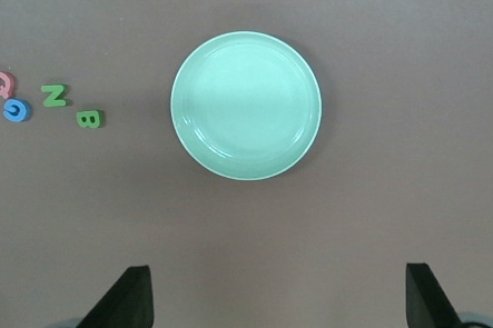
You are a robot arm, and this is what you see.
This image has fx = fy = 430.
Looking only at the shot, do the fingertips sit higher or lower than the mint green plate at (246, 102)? The fingertips are lower in the shot.
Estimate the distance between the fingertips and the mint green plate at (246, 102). It measures 43.5 cm.
